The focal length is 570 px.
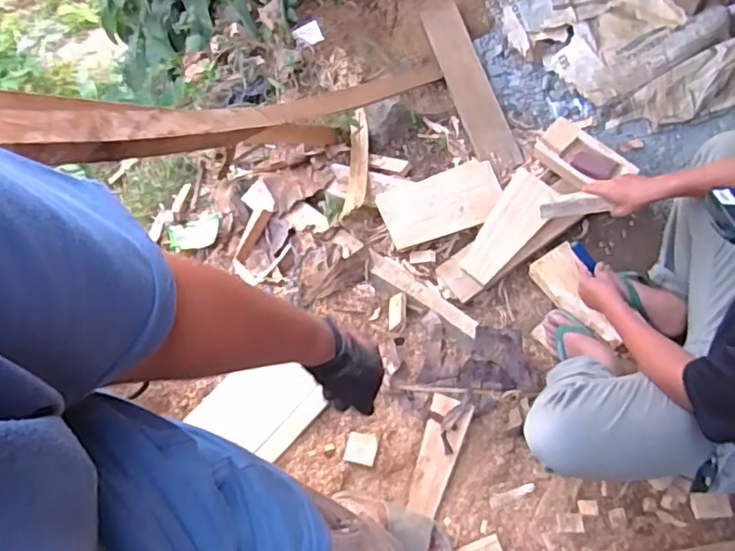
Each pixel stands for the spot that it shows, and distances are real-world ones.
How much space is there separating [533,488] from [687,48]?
1.199 m

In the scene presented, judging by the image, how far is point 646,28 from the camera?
1521 millimetres

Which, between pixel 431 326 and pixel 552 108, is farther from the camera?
pixel 552 108

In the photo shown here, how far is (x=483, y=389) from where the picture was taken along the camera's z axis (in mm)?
1346

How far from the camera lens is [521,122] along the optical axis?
170.9 centimetres

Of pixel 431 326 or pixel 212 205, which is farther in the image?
pixel 212 205

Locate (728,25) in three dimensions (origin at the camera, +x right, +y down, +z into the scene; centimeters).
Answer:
(93.6, -64.7, 144.2)

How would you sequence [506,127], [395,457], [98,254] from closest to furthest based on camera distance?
[98,254], [395,457], [506,127]

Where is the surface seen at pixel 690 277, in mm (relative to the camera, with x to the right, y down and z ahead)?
(702, 4, 1216)

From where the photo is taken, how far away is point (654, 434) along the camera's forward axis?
97.3cm

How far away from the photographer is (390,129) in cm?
173.8

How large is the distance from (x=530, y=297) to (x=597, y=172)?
0.375m

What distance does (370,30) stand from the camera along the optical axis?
2055mm

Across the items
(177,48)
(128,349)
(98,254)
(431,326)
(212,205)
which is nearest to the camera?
(98,254)

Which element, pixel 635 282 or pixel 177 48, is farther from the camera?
pixel 177 48

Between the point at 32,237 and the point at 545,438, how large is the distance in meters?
0.893

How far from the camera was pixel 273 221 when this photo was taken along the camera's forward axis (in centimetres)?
171.2

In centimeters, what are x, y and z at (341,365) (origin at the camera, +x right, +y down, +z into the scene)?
(-2.7, 9.5, 59.7)

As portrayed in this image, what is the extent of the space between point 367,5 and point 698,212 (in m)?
1.578

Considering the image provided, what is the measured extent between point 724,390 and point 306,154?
1.294 m

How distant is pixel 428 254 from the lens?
1552mm

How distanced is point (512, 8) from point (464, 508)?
1.415m

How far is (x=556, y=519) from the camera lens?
1214mm
